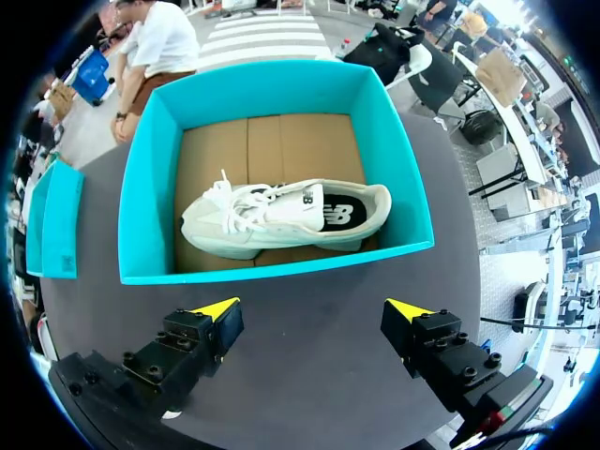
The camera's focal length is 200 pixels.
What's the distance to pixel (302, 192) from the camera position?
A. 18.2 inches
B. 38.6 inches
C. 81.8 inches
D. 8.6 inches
D. 8.6 inches
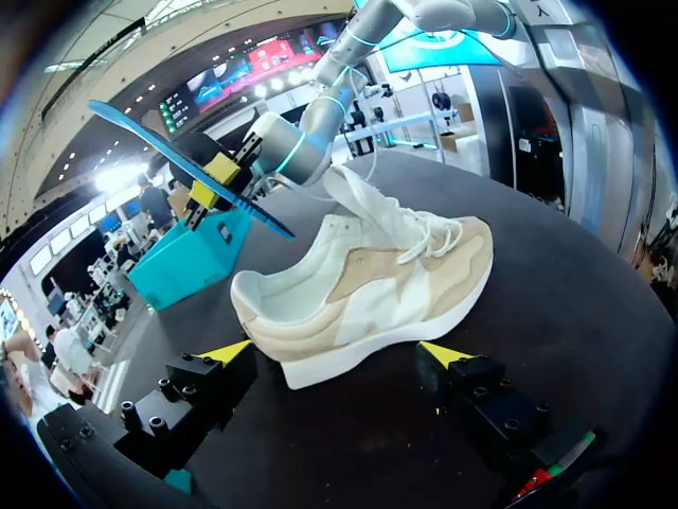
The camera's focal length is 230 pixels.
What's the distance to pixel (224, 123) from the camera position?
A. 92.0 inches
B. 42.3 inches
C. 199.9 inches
C. 199.9 inches
